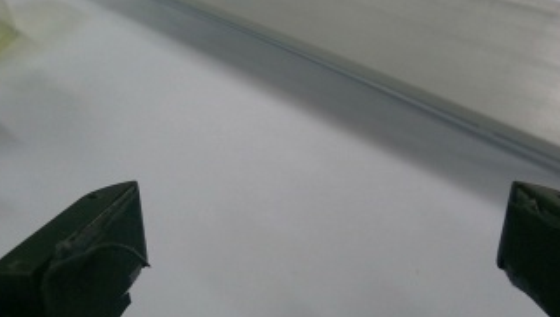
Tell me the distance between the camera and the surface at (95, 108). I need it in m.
Around 0.278m
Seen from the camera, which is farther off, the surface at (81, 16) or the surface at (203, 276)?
The surface at (81, 16)
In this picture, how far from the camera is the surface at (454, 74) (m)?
Around 0.245m
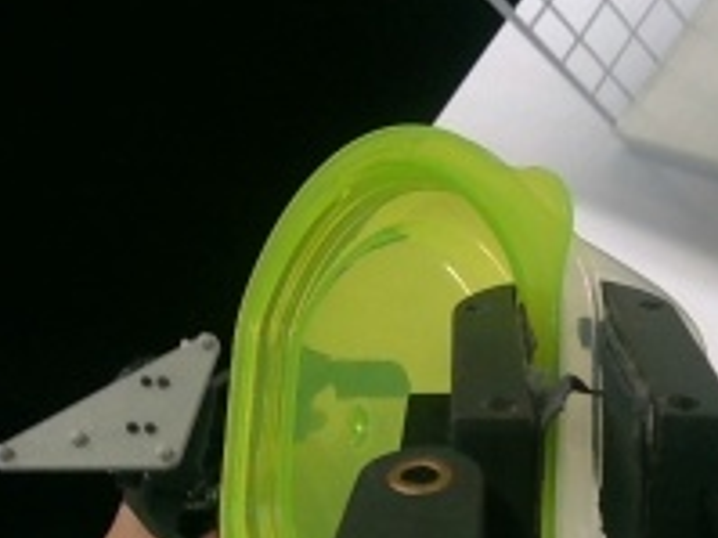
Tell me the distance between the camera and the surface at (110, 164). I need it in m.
Around 1.166m
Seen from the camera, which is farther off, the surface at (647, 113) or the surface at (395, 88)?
The surface at (395, 88)
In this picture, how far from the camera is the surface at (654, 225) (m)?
Around 0.362m
